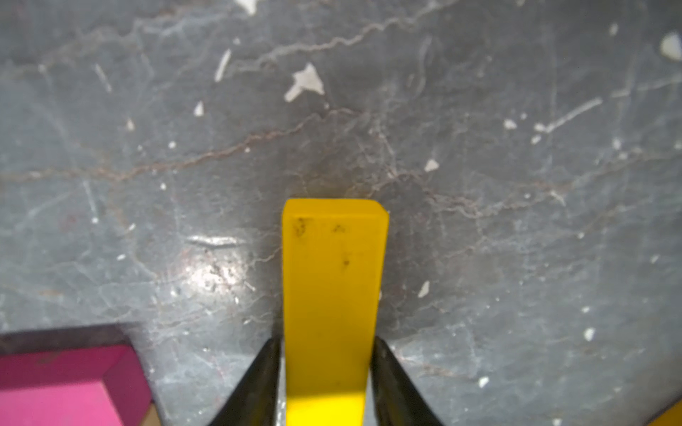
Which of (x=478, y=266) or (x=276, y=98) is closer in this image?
(x=276, y=98)

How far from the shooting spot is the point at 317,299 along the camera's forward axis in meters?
0.073

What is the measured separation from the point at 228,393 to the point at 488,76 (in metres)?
0.145

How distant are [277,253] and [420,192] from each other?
0.172 ft

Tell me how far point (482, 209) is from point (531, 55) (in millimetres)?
45

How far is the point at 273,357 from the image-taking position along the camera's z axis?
0.083 meters

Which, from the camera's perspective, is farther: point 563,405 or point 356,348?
point 563,405

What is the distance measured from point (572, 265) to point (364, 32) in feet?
0.371

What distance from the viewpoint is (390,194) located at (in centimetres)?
8.0

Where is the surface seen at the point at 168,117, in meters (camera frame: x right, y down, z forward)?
(-0.046, -0.025, 0.067)

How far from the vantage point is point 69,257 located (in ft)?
0.255

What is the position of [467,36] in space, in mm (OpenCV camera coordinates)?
(38, -46, 67)

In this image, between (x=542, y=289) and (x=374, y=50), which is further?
(x=542, y=289)

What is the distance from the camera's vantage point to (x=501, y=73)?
70 millimetres

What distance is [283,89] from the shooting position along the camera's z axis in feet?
0.221

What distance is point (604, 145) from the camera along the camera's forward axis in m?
0.080

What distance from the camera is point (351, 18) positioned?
0.063m

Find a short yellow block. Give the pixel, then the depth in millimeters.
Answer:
[333,288], 72 millimeters
